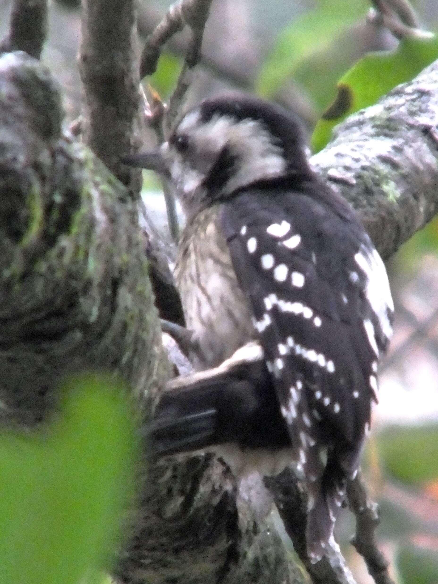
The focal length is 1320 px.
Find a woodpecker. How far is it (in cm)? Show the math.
Location: (272, 305)
Edges: (233, 95), (317, 557)
Size in pixels = sqrt((317 - 233)^2 + (557 - 95)^2) = 470 px
Actual size: about 10.2 cm
Depth = focal length * actual size / size in pixels = 1320 * 10.2 / 470 = 28.6 cm
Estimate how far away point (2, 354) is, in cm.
19.8
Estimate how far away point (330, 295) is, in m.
0.282
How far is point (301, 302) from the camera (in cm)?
27.9
